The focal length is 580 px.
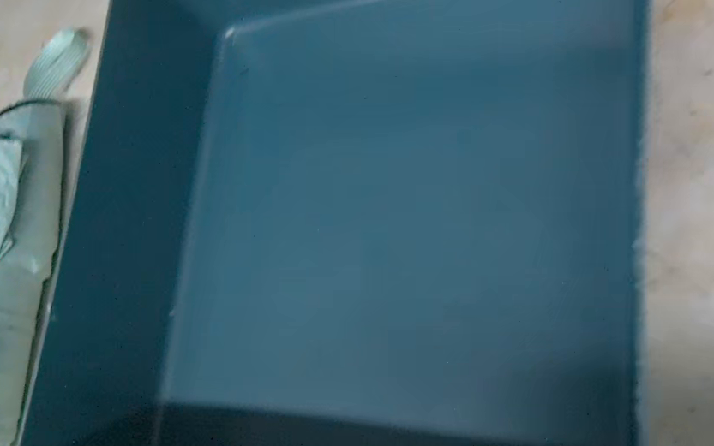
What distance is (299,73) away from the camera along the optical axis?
0.249 metres

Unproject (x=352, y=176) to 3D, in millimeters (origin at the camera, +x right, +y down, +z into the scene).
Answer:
(-2, -15, 223)

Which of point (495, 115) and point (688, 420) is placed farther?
point (495, 115)

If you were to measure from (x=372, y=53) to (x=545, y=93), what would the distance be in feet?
0.227

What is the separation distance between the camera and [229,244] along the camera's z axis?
0.236 meters

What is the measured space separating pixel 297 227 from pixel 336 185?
0.070ft

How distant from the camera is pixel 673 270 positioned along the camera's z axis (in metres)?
0.175

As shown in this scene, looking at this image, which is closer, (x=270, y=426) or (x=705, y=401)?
(x=705, y=401)

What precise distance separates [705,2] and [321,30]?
13.6cm

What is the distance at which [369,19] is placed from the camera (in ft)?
0.798

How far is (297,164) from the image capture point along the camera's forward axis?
0.235m

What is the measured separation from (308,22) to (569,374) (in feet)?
0.557

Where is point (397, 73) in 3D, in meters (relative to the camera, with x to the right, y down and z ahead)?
(0.015, -0.051, 0.230)

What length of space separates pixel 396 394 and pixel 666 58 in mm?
133

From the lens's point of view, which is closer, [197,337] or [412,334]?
[412,334]

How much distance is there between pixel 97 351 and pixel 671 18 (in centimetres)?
22.2

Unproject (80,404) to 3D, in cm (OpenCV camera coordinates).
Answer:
(-9.9, 6.1, 19.4)

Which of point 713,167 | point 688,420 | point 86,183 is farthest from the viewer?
point 86,183

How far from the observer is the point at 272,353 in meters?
0.211

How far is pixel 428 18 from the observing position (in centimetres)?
23.2

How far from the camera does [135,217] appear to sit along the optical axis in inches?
8.77

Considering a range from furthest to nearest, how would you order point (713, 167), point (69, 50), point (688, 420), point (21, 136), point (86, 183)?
point (69, 50) > point (21, 136) > point (86, 183) > point (713, 167) > point (688, 420)

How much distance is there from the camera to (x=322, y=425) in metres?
0.194
